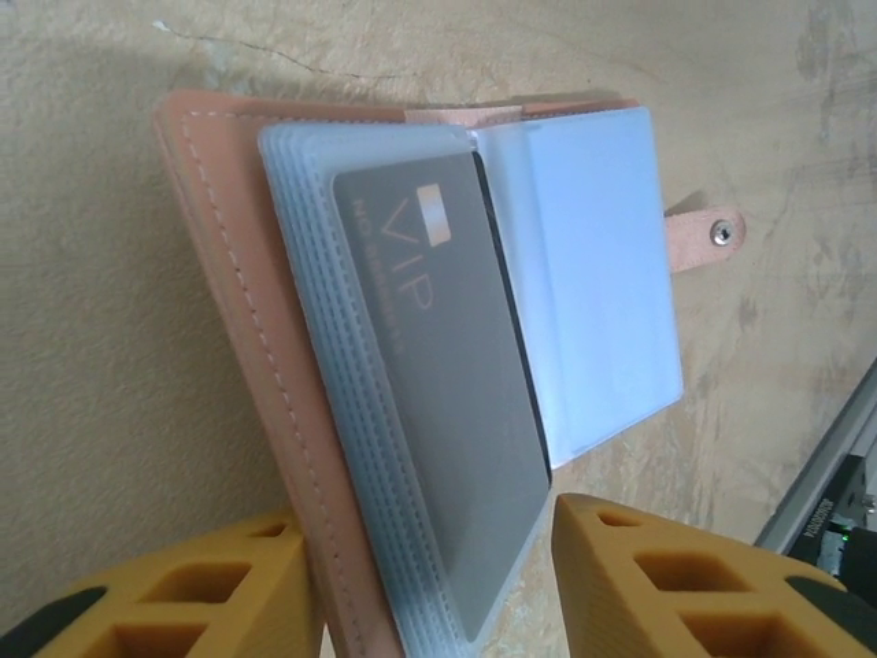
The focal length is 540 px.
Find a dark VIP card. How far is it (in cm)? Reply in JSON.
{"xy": [418, 222], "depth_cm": 9.4}
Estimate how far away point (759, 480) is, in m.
0.284
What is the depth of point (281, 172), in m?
0.073
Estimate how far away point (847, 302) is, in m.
0.382
